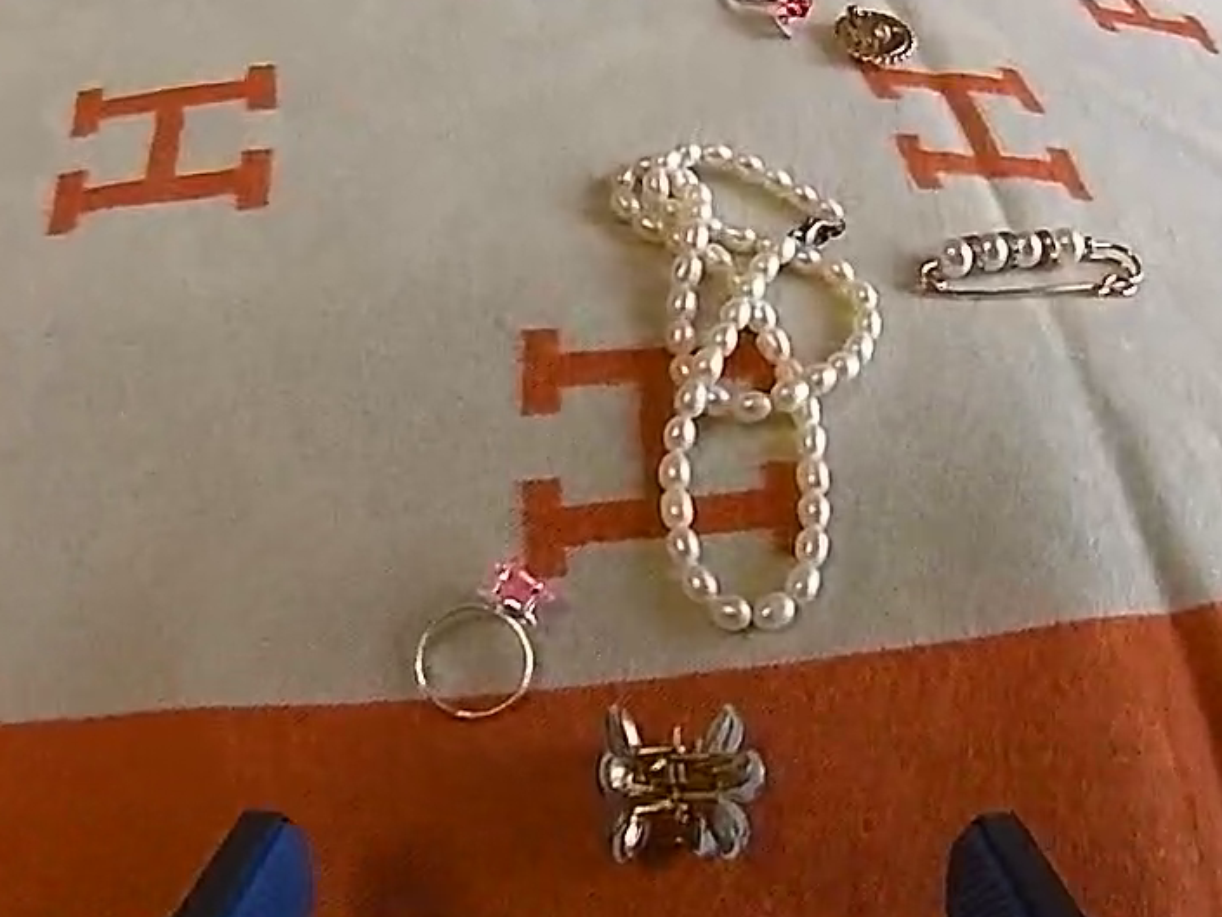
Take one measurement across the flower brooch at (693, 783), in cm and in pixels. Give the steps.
Actual size ≈ 2.1 cm
Edge pixels: (597, 782), (764, 785)
Apparent size = √((764 - 597)² + (785 - 782)²) = 167 px
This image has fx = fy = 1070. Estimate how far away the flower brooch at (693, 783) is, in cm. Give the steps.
Depth = focal length · actual size / apparent size = 1070 · 2.1 / 167 = 13.5 cm
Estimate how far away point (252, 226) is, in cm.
18.3
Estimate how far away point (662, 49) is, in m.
0.217
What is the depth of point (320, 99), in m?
0.200
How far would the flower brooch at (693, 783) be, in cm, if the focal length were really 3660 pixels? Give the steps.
Depth = focal length · actual size / apparent size = 3660 · 2.1 / 167 = 46.0 cm
